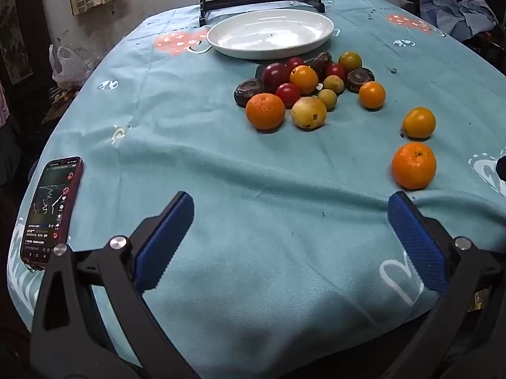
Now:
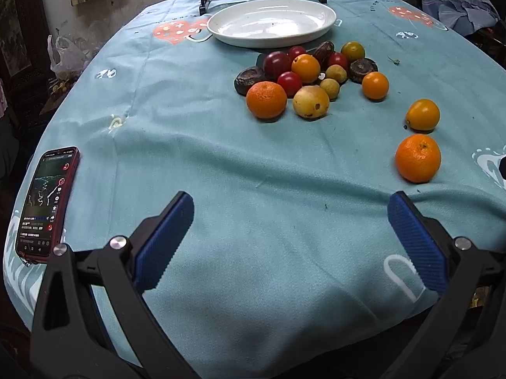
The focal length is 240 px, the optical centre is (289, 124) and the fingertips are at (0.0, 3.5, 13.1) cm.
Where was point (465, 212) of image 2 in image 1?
[461, 217]
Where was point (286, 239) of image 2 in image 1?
[285, 245]
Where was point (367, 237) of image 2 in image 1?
[364, 243]
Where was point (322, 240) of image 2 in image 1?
[320, 246]
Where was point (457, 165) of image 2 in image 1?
[453, 171]
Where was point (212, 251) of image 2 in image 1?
[213, 257]
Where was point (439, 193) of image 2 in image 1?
[435, 199]
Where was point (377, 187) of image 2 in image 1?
[373, 195]
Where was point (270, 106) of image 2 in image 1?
[269, 117]
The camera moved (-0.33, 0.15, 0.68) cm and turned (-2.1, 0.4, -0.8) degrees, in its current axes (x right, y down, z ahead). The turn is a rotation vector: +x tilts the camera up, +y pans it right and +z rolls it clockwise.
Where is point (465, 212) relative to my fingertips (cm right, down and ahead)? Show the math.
In image 1: (461, 217)
Lens distortion: too large to triangulate
Estimated depth ≈ 15.7 cm
Right of the camera ≈ 15.3 cm
Down from the camera ≈ 7.6 cm
Offset = (right, down, depth) − fingertips = (15.3, 7.6, 15.7) − (0.0, 3.5, 13.1) = (15.3, 4.1, 2.6) cm
Would the fingertips close on that exact spot? no
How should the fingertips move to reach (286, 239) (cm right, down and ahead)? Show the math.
In image 1: (285, 245)
Lens distortion: too large to triangulate
Estimated depth ≈ 16.1 cm
Right of the camera ≈ -0.2 cm
Down from the camera ≈ 8.4 cm
Offset = (right, down, depth) − fingertips = (-0.2, 8.4, 16.1) − (0.0, 3.5, 13.1) = (-0.2, 4.9, 3.0) cm
Would the fingertips close on that exact spot? no
